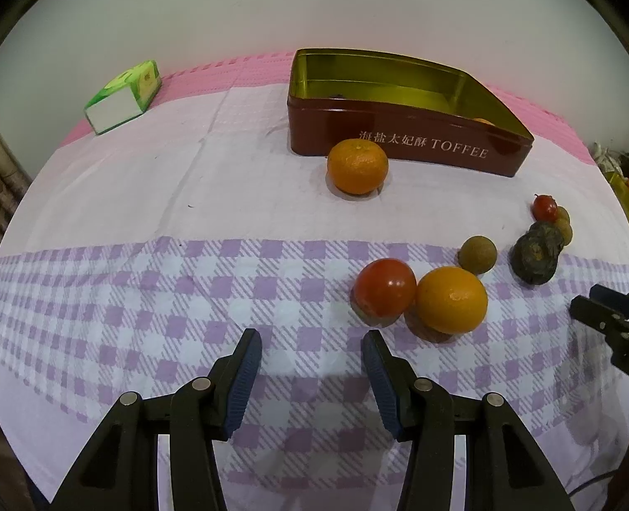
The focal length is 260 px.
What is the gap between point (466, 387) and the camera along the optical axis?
106 millimetres

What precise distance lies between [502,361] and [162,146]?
0.33 meters

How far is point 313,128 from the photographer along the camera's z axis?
0.561 ft

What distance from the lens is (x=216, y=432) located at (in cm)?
5.9

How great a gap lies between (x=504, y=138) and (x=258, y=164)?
0.690 feet

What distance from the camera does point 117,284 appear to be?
0.13 meters

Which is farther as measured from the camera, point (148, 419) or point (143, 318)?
point (143, 318)

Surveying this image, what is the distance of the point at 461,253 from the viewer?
0.455 ft

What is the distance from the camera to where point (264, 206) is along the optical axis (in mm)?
164

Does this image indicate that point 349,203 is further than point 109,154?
No

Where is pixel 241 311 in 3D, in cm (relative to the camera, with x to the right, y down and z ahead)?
(-3.8, 2.9, 12.6)

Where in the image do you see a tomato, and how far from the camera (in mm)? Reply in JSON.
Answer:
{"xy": [385, 290], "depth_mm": 106}

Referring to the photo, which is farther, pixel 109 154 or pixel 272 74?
pixel 272 74

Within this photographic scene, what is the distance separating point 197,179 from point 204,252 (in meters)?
0.07

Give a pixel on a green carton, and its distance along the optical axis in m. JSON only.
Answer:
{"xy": [123, 98], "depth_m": 0.231}

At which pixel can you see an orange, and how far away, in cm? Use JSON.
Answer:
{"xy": [452, 300], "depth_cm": 9.9}

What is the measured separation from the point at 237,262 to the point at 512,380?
181 millimetres

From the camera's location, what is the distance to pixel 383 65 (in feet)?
0.83

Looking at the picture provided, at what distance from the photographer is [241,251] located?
145 mm

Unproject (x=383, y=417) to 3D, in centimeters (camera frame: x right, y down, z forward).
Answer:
(2.5, 5.7, 7.5)
